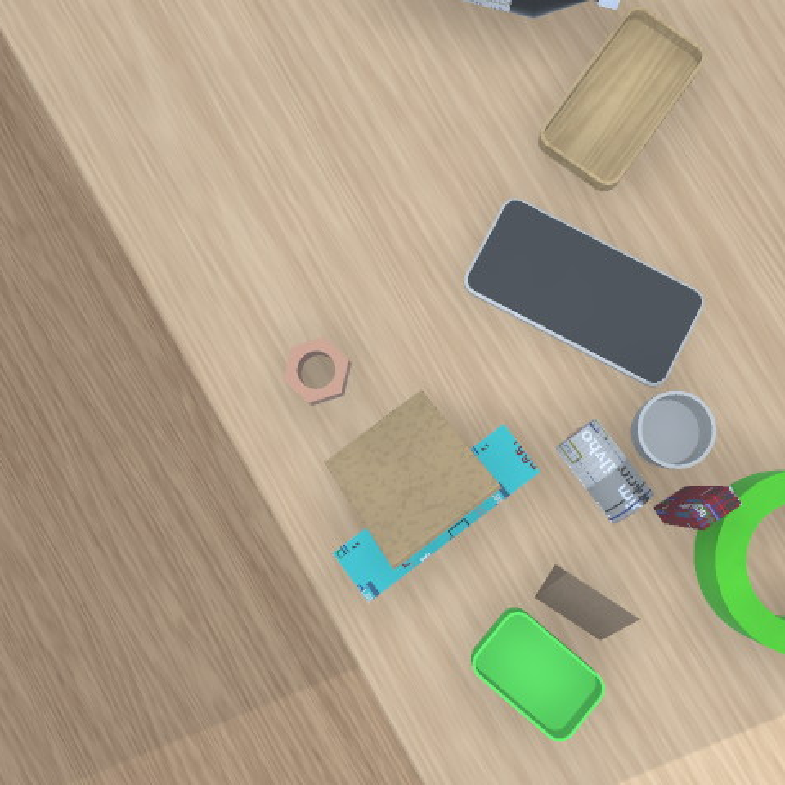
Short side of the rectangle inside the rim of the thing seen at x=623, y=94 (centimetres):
5.8
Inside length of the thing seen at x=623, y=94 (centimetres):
11.3
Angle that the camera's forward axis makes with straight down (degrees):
6
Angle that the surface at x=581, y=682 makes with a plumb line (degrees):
90
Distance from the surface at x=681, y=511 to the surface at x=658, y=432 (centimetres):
8.3
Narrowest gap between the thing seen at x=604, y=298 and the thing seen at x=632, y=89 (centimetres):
3.2
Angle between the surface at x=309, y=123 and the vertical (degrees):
90
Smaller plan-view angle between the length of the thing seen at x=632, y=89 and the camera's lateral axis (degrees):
54
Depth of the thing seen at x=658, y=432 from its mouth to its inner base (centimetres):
2.5
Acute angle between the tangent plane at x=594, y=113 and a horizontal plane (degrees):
0
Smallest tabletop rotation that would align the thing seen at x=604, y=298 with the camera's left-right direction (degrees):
28
